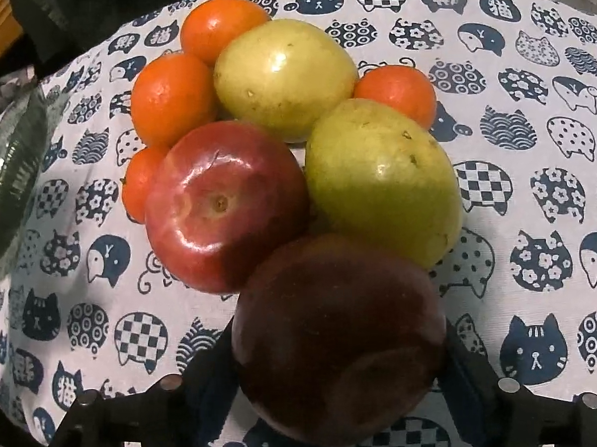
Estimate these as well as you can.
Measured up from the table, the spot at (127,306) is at 0.000 m.
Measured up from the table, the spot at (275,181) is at 0.050 m.
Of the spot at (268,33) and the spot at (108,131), the spot at (108,131) is lower.
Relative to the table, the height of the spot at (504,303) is 0.000 m.
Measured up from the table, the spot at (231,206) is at 0.053 m.
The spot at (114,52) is 0.033 m above the table.
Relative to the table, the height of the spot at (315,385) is 0.066 m.
